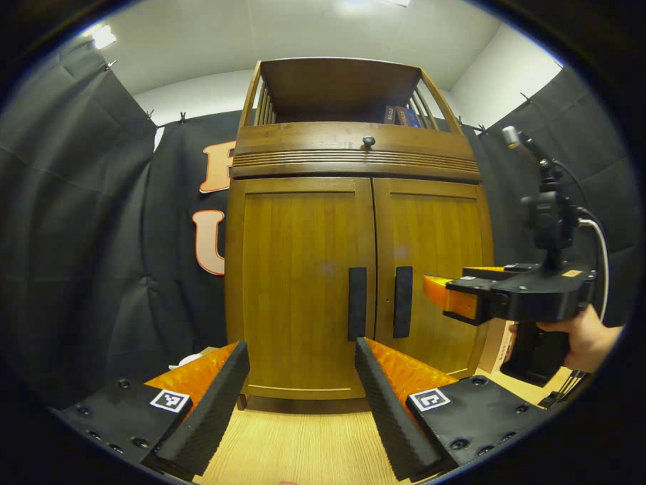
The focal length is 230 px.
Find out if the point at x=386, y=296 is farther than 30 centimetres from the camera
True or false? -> True.
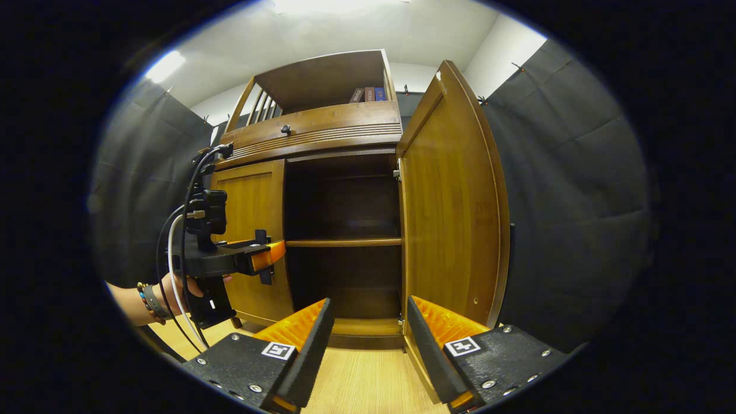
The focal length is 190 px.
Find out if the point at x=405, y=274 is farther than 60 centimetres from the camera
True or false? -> False.
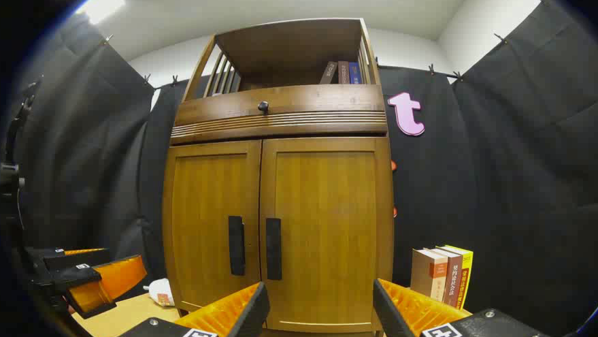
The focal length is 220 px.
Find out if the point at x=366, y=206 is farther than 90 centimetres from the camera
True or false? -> False.
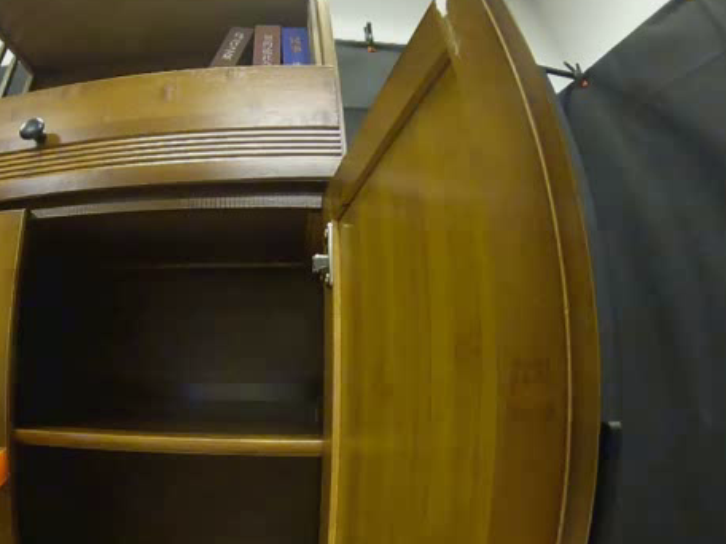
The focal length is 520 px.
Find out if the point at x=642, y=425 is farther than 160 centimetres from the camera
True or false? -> False.
